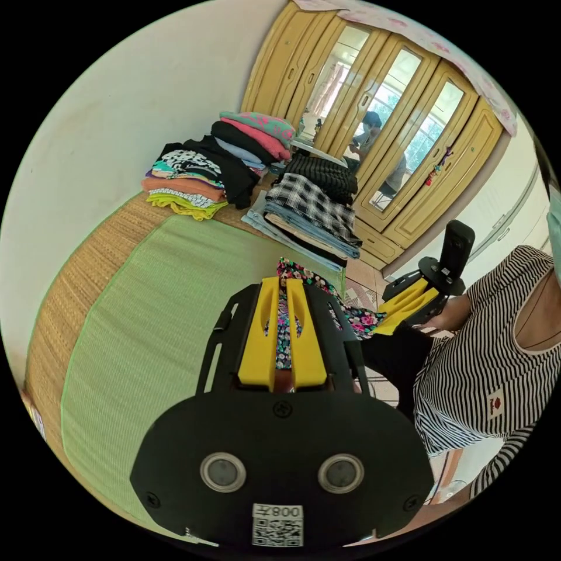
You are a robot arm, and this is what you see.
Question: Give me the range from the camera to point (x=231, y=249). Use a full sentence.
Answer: From the viewpoint of this photo, point (x=231, y=249) is 53.8 centimeters away.

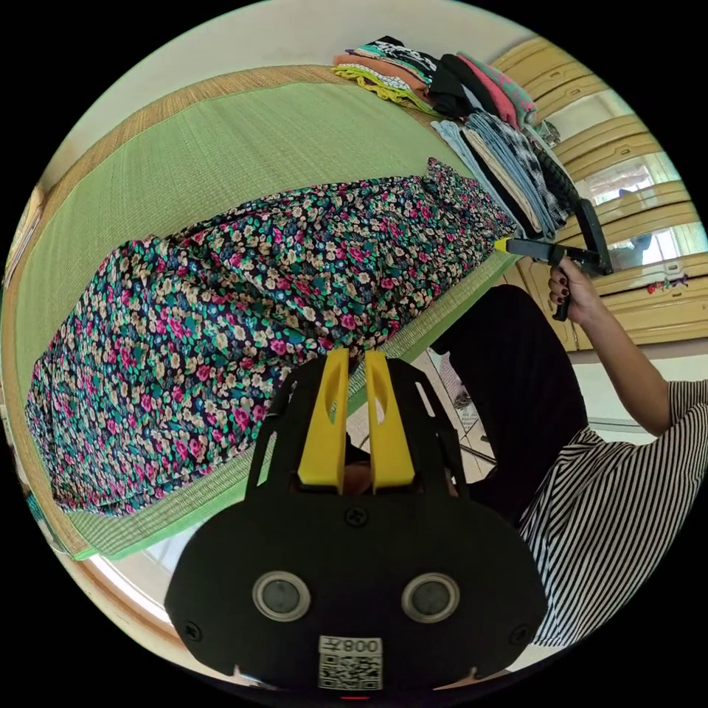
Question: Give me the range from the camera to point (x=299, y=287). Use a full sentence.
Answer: From the viewpoint of this photo, point (x=299, y=287) is 25.9 centimeters away.

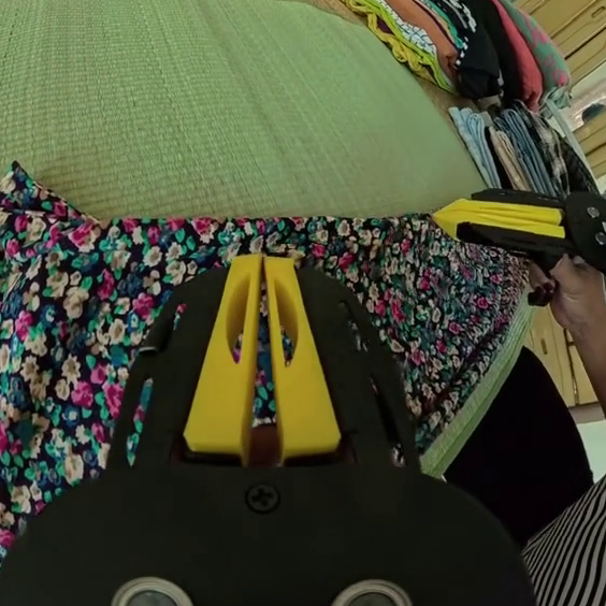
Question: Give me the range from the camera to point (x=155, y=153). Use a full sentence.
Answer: From the viewpoint of this photo, point (x=155, y=153) is 25.6 centimeters away.

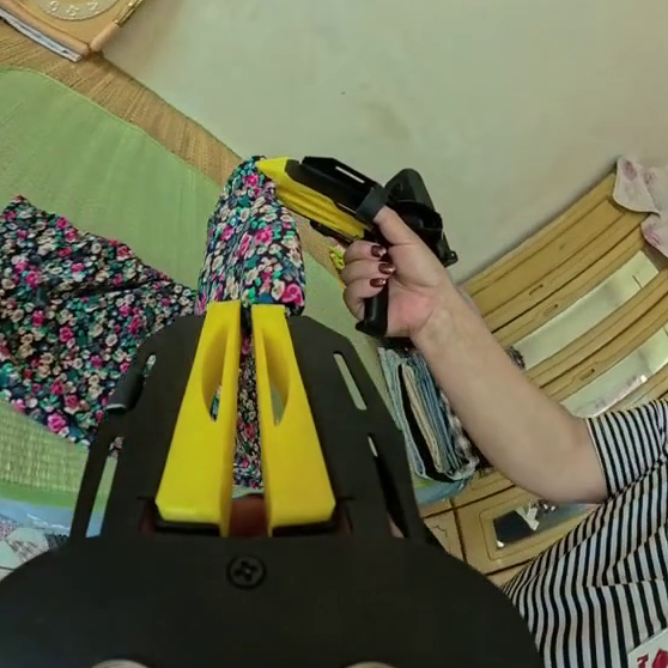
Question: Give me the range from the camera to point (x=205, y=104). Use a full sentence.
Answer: From the viewpoint of this photo, point (x=205, y=104) is 100.6 centimeters away.

